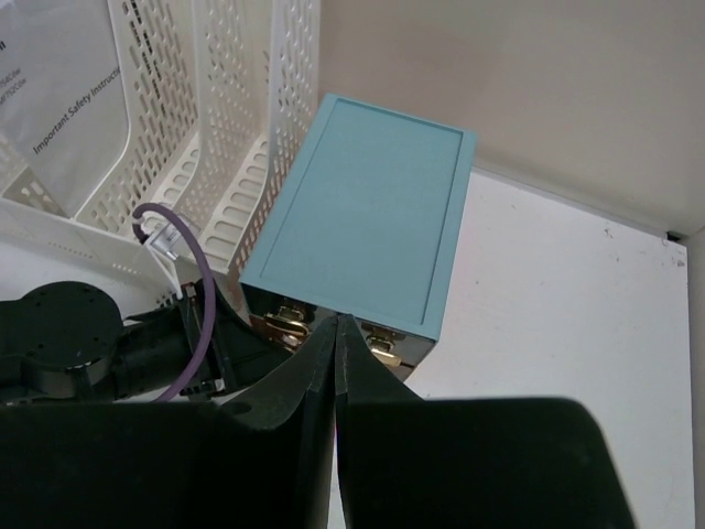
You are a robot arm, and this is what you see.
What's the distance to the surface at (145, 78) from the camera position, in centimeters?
Close to 45.6 centimeters.
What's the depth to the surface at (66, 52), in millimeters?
I'd say 357 millimeters.
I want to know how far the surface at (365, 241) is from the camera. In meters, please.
It's 0.371 meters away.
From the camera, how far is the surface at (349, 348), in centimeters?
That's 10.9 centimeters.
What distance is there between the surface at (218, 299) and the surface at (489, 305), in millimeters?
Straight line: 317 millimeters.
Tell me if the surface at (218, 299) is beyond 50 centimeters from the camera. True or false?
False.
